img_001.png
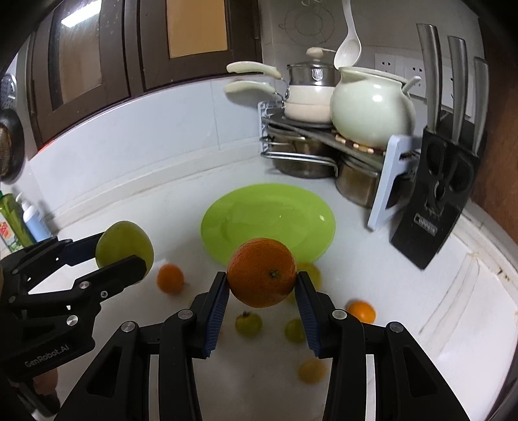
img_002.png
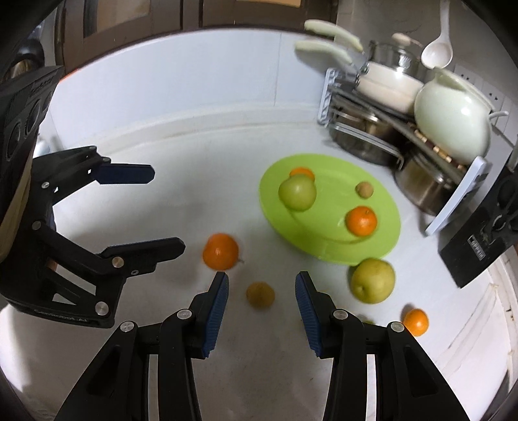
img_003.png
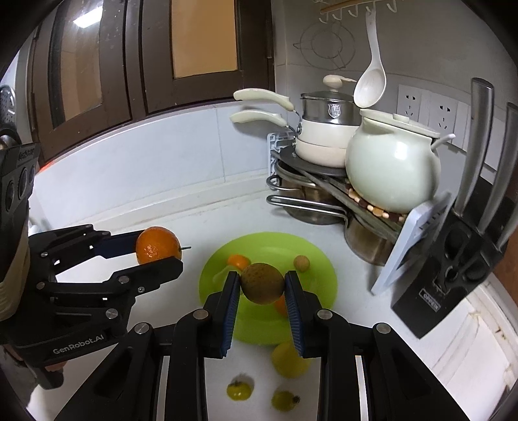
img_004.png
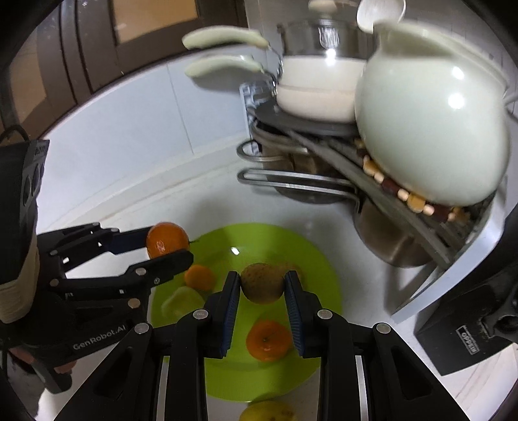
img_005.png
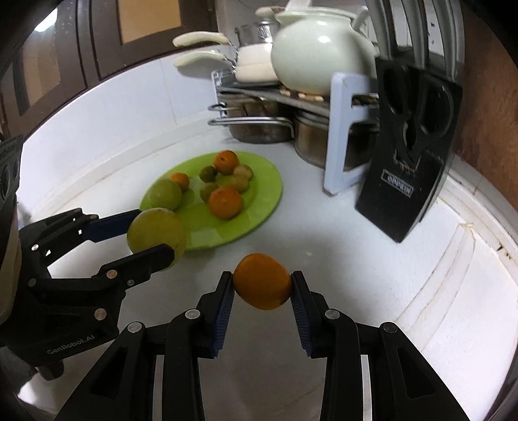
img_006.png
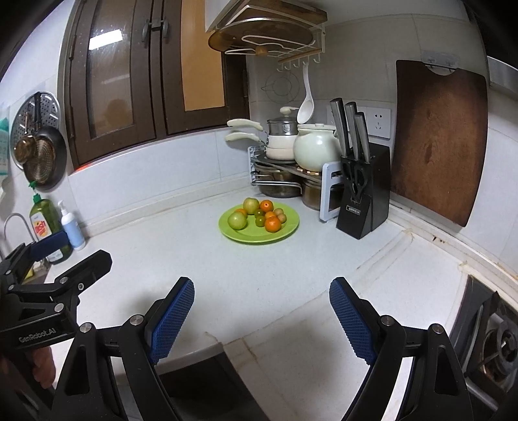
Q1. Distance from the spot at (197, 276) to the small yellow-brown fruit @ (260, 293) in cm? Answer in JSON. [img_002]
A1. {"estimate_cm": 7.7}

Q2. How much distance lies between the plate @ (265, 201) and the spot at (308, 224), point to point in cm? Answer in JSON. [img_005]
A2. {"estimate_cm": 6.3}

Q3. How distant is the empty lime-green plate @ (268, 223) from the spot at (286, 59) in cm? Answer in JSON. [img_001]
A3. {"estimate_cm": 48.0}

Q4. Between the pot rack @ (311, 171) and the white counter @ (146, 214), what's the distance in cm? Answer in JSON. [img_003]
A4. {"estimate_cm": 42.4}

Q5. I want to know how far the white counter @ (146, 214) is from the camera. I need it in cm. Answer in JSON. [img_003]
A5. {"estimate_cm": 47.0}

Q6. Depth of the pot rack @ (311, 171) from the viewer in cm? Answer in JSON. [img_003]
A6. {"estimate_cm": 35.9}

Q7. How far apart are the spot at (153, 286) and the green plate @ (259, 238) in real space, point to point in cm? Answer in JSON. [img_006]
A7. {"estimate_cm": 27.4}

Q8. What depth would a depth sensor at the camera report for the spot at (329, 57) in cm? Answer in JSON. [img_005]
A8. {"estimate_cm": 16.1}

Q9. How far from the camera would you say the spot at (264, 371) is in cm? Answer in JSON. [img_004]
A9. {"estimate_cm": 15.8}

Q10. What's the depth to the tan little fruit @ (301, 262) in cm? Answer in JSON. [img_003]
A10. {"estimate_cm": 32.0}

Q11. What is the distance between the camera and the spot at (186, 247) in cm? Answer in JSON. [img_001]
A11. {"estimate_cm": 31.6}

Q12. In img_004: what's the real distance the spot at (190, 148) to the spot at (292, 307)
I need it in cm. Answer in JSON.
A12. {"estimate_cm": 38.4}

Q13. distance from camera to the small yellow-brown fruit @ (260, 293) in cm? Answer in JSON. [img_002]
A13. {"estimate_cm": 18.0}

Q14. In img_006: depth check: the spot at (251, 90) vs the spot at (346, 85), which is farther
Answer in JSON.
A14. {"estimate": "spot at (251, 90)"}

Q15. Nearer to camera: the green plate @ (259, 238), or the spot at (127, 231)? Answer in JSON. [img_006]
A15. {"estimate": "green plate @ (259, 238)"}

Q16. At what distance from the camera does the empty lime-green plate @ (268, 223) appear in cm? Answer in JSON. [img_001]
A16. {"estimate_cm": 34.3}

